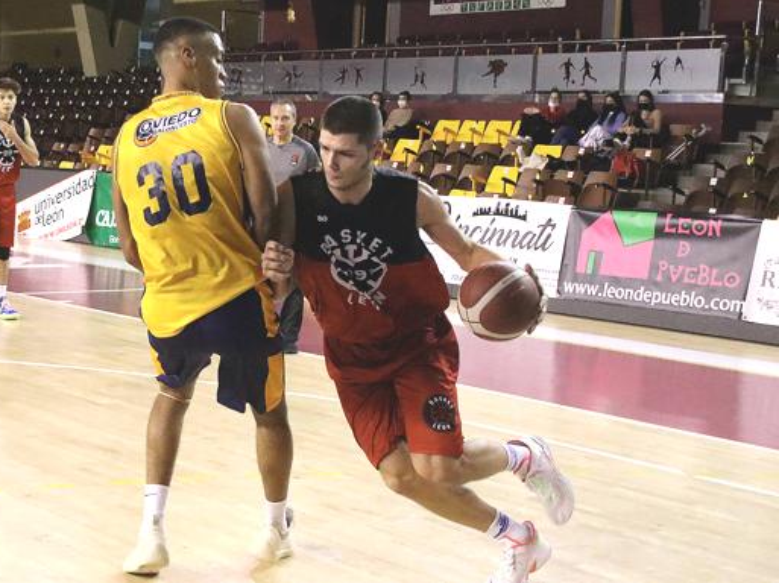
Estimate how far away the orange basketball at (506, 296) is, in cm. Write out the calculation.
Edge pixels: (456, 300), (546, 300)
True size ≈ 27.2 cm
Size in the image = 546 - 456 = 90 px
Focal length ≈ 1190 px
Distance = focal length · true size / size in the image = 1190 · 27.2 / 90 = 359.6 cm
